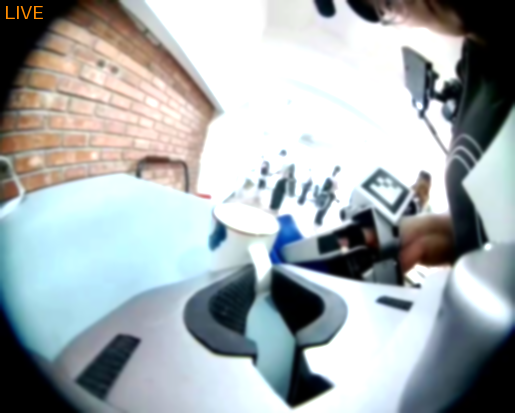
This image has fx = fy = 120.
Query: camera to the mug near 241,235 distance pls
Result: Depth: 108 mm.
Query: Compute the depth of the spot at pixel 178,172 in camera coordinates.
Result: It's about 904 mm away.
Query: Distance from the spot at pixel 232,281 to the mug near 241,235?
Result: approx 41 mm
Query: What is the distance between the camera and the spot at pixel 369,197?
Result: About 108 mm.
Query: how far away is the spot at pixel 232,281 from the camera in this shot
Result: About 76 mm.
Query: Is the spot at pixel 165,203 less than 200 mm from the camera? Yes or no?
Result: no
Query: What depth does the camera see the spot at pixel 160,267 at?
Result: Estimated at 128 mm.
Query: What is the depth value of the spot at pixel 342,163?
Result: Approximately 4846 mm.
